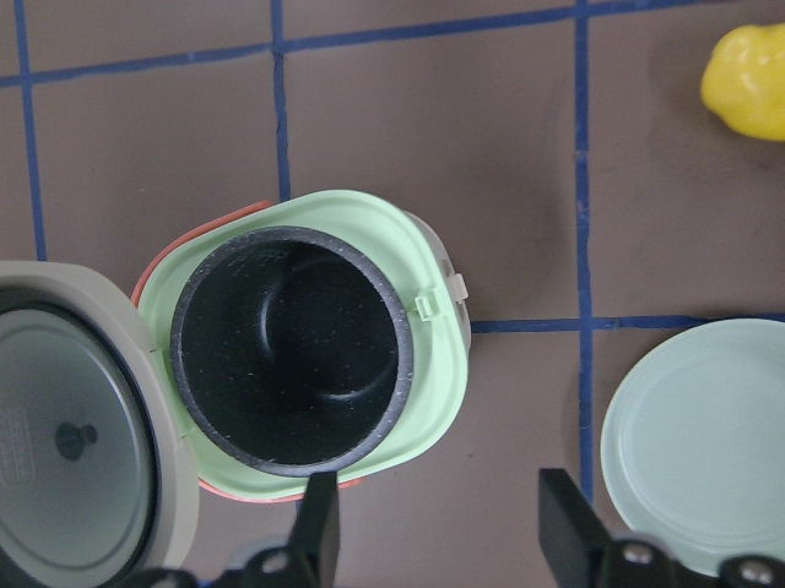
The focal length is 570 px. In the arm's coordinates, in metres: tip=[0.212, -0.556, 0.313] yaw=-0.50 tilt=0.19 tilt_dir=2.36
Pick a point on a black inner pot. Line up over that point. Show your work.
Black inner pot: pixel (292, 360)
Going straight down, the gripper lands at: (482, 348)
Gap right in the picture ~ -0.140 m
Gap up in the picture ~ -0.001 m
Picture right, in the arm's axes = (cos(yaw), sin(yaw)) = (cos(-0.50), sin(-0.50)) = (0.878, -0.479)
Picture up, in the arm's axes = (-sin(yaw), cos(yaw)) = (0.479, 0.878)
Move = gap right * picture right + gap up * picture up = -0.140 * (0.878, -0.479) + (-0.001) * (0.479, 0.878) = (-0.123, 0.066) m
Target = tip + move = (0.212, -0.556) + (-0.123, 0.066) = (0.089, -0.490) m
Distance to move = sqrt((-0.123)**2 + 0.066**2) = 0.140 m
Lined up to begin with (within 0.02 m)? 0.140 >= 0.02, so no
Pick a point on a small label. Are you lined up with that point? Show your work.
Small label: pixel (17, 471)
Going straight down, the gripper lands at: (482, 348)
Gap right in the picture ~ -0.257 m
Gap up in the picture ~ -0.045 m
Picture right, in the arm's axes = (cos(yaw), sin(yaw)) = (cos(-0.50), sin(-0.50)) = (0.878, -0.479)
Picture up, in the arm's axes = (-sin(yaw), cos(yaw)) = (0.479, 0.878)
Move = gap right * picture right + gap up * picture up = -0.257 * (0.878, -0.479) + (-0.045) * (0.479, 0.878) = (-0.247, 0.084) m
Target = tip + move = (0.212, -0.556) + (-0.247, 0.084) = (-0.035, -0.472) m
Distance to move = sqrt((-0.247)**2 + 0.084**2) = 0.261 m
Lined up (within 0.02 m)? 0.261 >= 0.02, so no
